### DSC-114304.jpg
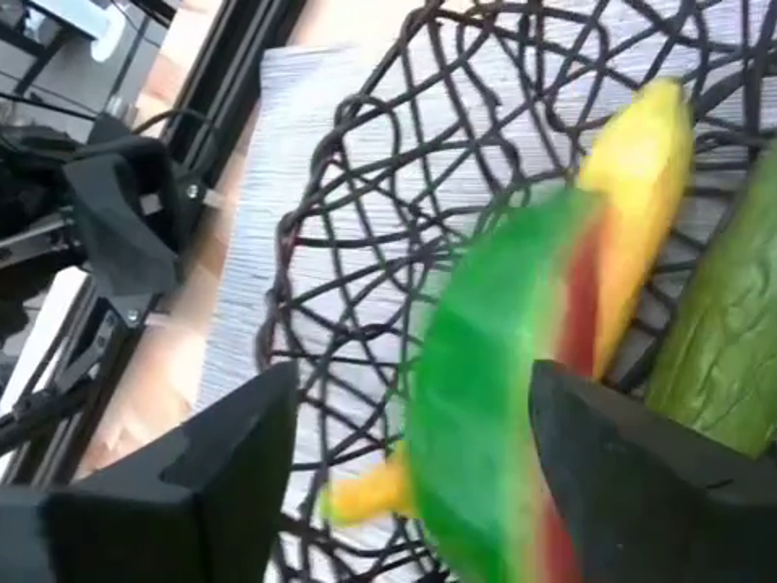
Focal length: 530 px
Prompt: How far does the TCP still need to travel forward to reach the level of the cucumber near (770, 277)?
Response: Something like 4.1 centimeters.

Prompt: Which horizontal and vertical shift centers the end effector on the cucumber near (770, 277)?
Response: 10.2 centimeters right and 0.9 centimeters up in the gripper's own frame.

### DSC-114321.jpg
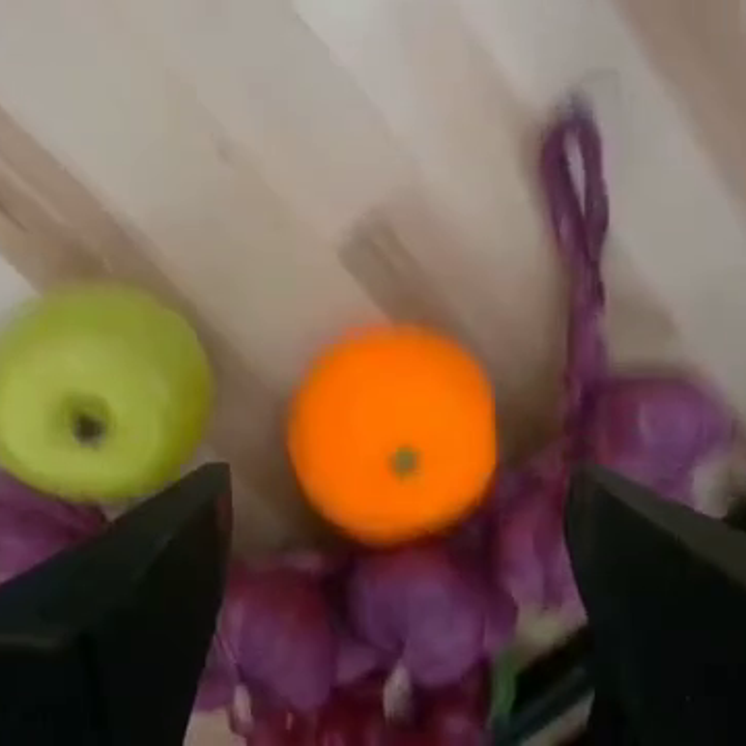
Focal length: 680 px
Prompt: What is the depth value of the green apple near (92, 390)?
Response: Estimated at 19.0 centimeters.

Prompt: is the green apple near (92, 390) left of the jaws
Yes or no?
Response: yes

